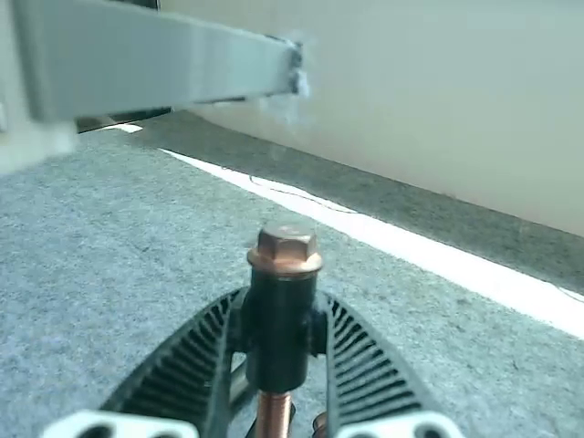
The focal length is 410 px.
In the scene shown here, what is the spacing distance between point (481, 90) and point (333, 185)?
0.189 metres

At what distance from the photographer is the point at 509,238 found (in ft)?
1.338

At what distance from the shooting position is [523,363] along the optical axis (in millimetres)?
273

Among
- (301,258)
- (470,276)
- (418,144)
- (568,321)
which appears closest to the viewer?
(301,258)

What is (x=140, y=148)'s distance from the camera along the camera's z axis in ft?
1.959

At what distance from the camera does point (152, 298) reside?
0.319 meters

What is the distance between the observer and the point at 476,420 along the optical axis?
9.32 inches

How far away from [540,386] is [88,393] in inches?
10.88

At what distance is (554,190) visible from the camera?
0.418m

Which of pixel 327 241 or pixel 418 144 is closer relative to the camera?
pixel 327 241

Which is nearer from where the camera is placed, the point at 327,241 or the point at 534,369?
the point at 534,369

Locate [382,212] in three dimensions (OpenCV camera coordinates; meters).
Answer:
(0.087, -0.008, 0.450)

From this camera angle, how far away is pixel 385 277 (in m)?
0.350

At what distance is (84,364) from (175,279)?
3.69 inches

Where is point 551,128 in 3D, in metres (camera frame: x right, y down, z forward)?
(0.241, -0.089, 0.400)

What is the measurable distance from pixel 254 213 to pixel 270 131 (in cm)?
23.1

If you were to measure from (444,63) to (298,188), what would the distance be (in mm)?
209

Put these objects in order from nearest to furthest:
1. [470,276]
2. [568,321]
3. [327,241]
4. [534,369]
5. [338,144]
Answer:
1. [534,369]
2. [568,321]
3. [470,276]
4. [327,241]
5. [338,144]

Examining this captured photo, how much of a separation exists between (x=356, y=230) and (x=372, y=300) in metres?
0.107

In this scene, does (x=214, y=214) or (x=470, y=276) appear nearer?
(x=470, y=276)

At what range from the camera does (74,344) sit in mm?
278

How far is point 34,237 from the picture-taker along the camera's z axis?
0.390m

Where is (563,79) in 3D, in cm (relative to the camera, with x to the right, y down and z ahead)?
(24.0, -12.9, 38.0)
